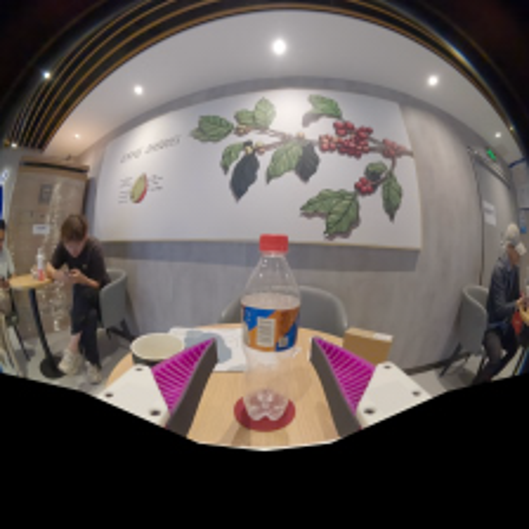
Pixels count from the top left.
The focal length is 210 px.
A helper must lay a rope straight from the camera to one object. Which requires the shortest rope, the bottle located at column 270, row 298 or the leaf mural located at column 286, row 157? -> The bottle
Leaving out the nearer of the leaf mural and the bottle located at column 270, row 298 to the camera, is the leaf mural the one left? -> Yes
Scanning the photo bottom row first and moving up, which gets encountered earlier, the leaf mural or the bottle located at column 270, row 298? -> The bottle
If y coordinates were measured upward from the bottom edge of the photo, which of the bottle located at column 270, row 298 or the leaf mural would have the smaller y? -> The bottle
